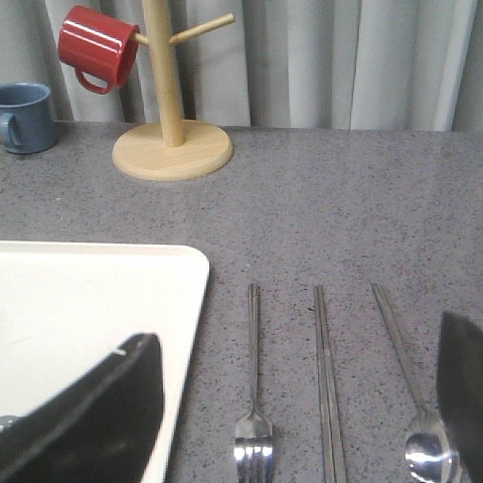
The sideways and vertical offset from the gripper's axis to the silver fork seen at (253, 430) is 3.2 centimeters to the left and 17.4 centimeters down.
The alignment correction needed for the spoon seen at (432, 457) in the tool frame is 8.5 centimeters to the right and 18.1 centimeters down.
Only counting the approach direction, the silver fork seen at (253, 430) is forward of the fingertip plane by 17.0 centimeters.
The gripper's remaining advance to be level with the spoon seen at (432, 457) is 15.4 centimeters.
